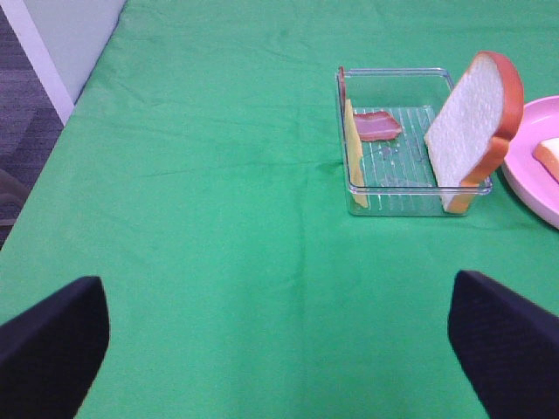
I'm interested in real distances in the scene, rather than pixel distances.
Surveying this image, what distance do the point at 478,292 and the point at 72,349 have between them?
9.8cm

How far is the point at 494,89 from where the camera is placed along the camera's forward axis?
0.370m

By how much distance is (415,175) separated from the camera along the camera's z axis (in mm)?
474

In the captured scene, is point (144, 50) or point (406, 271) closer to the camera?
point (406, 271)

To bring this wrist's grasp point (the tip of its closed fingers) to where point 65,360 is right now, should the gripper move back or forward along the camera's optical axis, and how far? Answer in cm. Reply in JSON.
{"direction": "back", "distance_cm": 2.2}

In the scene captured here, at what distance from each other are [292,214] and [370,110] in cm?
19.3

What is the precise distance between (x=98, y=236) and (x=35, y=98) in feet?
4.643

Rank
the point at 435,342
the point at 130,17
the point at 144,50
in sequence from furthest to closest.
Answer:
the point at 130,17
the point at 144,50
the point at 435,342

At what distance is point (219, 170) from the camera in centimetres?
48.4

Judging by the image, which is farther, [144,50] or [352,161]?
[144,50]

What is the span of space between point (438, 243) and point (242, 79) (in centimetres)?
33.7

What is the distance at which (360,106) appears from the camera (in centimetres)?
55.1

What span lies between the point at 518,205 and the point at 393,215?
129 millimetres

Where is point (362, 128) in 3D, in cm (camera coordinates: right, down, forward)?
(10.1, -7.4, 51.7)

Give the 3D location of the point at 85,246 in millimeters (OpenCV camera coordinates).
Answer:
(-187, 55, 422)

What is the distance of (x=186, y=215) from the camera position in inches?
17.50

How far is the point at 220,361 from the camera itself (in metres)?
0.351

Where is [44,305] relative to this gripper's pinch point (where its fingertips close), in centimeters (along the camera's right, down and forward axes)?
(-5.2, -0.6, -2.3)

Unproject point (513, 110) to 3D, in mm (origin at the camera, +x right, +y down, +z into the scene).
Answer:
(192, -65, 355)

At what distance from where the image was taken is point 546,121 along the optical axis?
0.507 meters

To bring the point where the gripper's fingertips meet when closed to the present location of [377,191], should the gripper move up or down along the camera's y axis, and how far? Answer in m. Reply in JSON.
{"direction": "up", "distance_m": 0.030}

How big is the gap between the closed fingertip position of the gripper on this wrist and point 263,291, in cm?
27.5

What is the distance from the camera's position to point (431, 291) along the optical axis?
0.386 meters

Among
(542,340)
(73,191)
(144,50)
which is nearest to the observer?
(542,340)

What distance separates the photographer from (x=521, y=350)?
91mm

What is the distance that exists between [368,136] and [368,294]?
0.660 ft

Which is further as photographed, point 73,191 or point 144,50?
point 144,50
